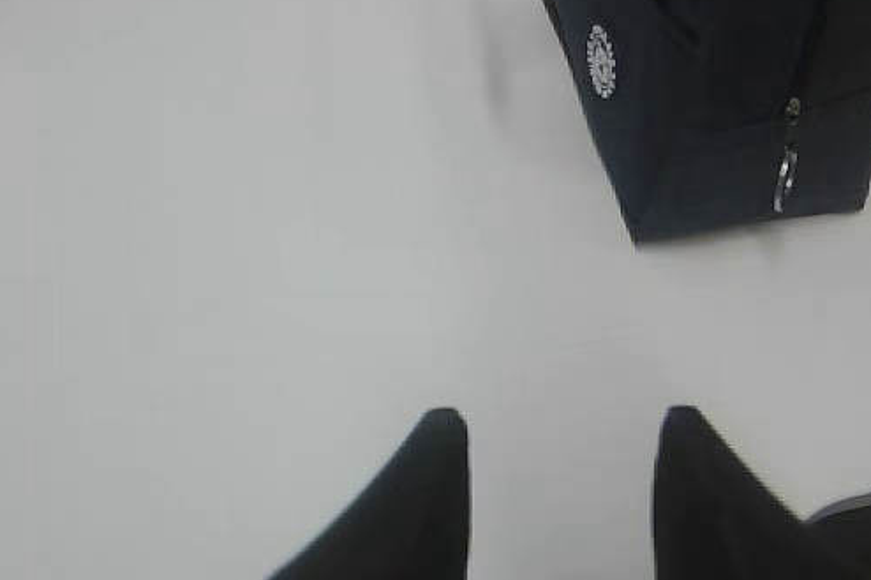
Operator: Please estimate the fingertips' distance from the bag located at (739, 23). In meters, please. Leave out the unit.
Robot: 0.260
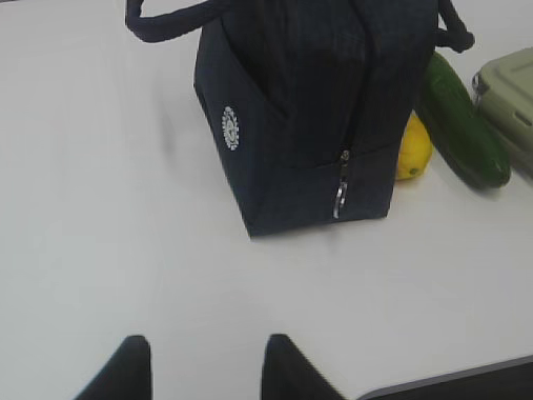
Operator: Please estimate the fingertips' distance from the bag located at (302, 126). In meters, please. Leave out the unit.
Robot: 0.261
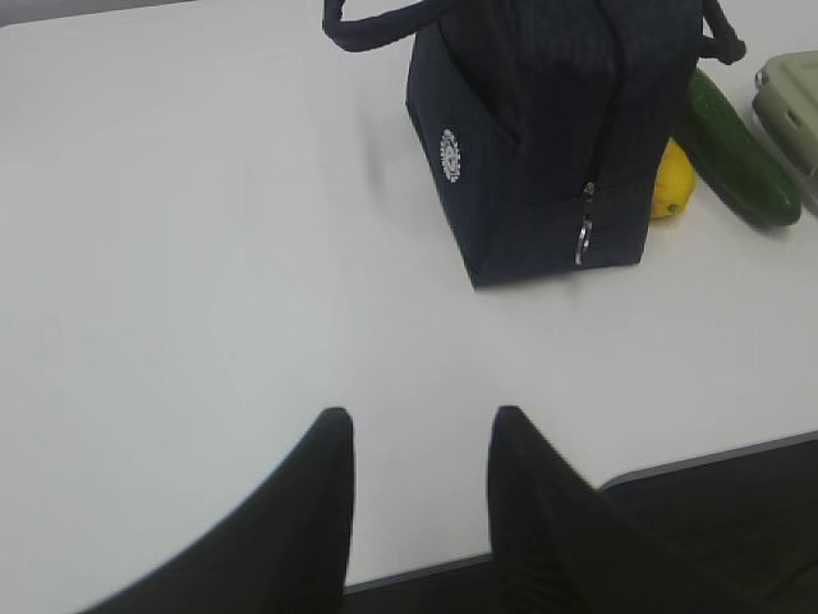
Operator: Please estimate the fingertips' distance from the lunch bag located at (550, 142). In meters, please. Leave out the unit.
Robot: 0.262
